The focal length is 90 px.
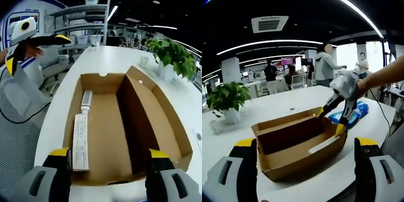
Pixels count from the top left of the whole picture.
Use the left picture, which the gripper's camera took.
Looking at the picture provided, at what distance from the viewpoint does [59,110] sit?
282 mm

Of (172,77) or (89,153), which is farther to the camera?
(172,77)

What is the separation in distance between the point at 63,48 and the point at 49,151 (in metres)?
2.306

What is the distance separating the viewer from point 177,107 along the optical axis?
0.297 m

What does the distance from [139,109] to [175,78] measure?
69.4 centimetres

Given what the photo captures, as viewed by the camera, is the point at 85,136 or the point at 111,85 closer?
the point at 85,136

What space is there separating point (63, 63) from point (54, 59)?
0.218 meters

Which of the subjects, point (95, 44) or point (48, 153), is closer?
point (48, 153)

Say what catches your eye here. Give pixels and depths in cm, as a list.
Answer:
- white tube (86, 100): 27.5 cm

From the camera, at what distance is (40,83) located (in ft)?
5.530

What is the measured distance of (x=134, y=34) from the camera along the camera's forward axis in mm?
4104

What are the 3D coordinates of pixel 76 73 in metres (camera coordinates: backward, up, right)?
(-0.483, 0.159, -0.143)

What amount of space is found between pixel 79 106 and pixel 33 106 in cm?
16.8

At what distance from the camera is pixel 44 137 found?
20.7cm

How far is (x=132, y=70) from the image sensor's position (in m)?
0.283

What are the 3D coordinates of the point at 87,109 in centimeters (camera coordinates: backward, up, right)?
(-25.4, -2.3, -3.9)

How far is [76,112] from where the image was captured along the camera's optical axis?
0.216m

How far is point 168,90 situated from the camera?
0.397 metres
